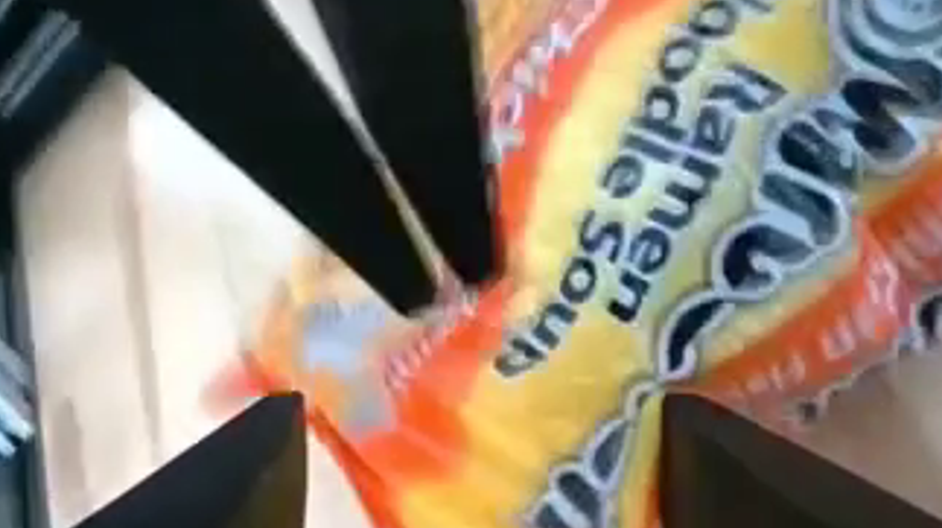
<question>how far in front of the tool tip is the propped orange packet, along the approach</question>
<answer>1.5 cm</answer>
